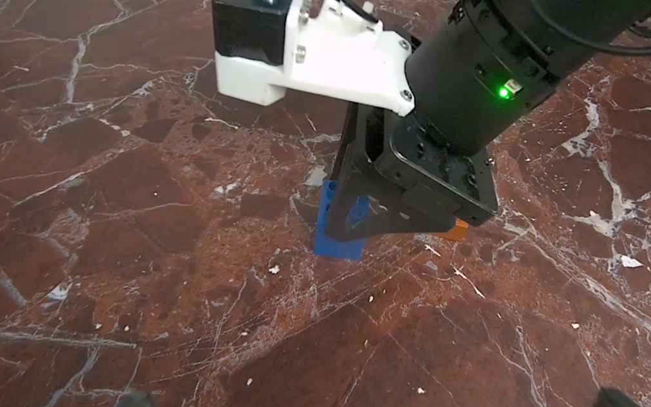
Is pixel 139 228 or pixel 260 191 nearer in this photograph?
pixel 139 228

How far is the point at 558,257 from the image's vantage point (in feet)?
1.02

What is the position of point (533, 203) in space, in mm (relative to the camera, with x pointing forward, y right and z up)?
(336, 170, 0)

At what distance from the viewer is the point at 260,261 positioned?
29.6 centimetres

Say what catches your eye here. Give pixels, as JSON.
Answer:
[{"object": "small orange brick", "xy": [457, 231]}]

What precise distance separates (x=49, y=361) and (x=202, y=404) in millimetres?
86

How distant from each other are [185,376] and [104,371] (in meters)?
0.04

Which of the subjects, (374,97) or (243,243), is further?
(243,243)

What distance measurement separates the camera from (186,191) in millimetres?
322

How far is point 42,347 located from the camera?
0.859 ft

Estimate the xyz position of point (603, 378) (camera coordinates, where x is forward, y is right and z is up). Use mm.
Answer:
(265, 177, -103)

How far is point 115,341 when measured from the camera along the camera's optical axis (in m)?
0.27

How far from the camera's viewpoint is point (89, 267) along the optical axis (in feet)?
0.94

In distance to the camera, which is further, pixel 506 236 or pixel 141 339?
pixel 506 236

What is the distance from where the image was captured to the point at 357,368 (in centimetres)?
26.2

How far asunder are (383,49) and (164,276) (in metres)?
0.19

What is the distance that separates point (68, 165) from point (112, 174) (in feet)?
0.10

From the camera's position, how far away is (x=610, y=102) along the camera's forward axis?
0.41 metres
